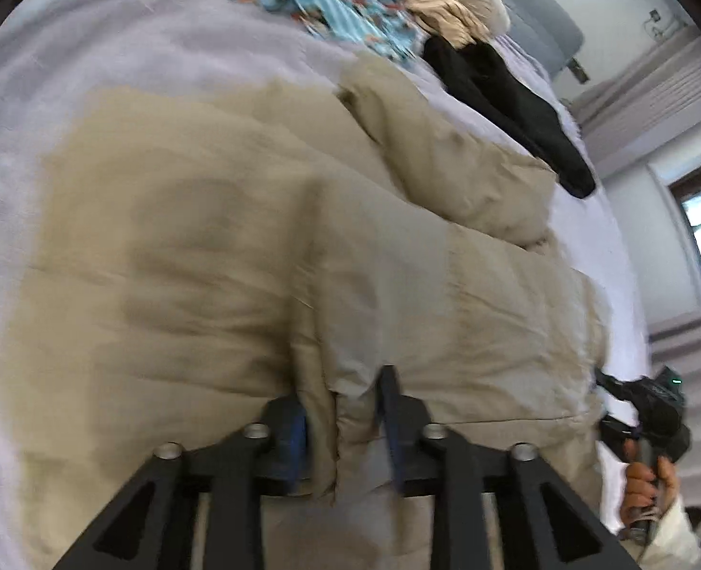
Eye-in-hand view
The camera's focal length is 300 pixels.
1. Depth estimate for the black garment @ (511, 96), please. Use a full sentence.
In camera coordinates, the black garment @ (511, 96) has a depth of 0.371 meters.
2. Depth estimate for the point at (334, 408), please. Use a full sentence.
In camera coordinates, the point at (334, 408) has a depth of 0.095 meters.
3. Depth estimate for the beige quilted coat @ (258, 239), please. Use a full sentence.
In camera coordinates, the beige quilted coat @ (258, 239) has a depth of 0.108 meters.
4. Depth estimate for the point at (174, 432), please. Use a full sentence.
In camera coordinates, the point at (174, 432) has a depth of 0.084 meters.
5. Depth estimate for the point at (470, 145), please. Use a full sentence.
In camera coordinates, the point at (470, 145) has a depth of 0.204 meters.
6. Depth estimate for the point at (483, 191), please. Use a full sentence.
In camera coordinates, the point at (483, 191) has a depth of 0.205 meters.
